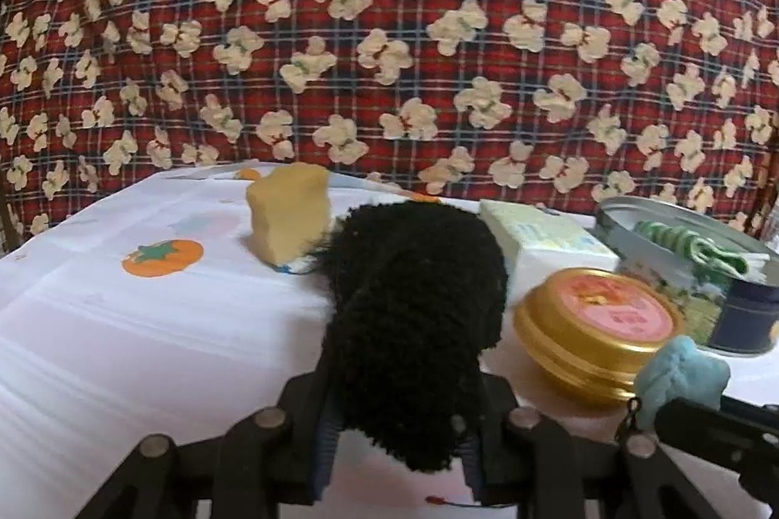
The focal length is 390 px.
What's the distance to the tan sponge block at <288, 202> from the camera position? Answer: ~29.5 centimetres.
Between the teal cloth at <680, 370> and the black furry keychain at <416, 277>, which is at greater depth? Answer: The teal cloth.
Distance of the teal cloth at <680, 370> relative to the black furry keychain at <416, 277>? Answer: ~11.7 centimetres.
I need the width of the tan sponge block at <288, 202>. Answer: ~6.4 centimetres.
